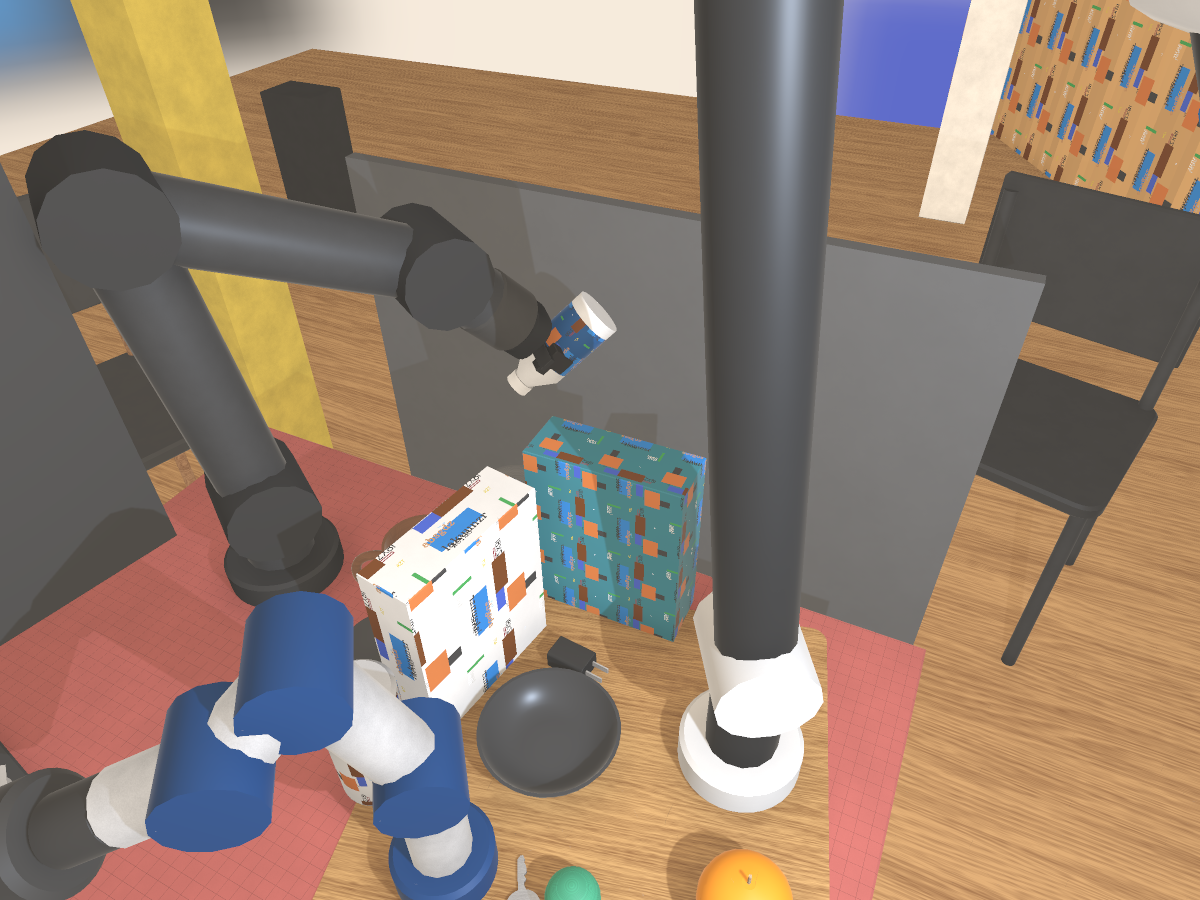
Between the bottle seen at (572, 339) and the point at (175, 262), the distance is 40.8 centimeters.
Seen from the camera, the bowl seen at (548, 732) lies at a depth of 74.8 centimeters.
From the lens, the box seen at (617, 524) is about 76.1 centimeters away.
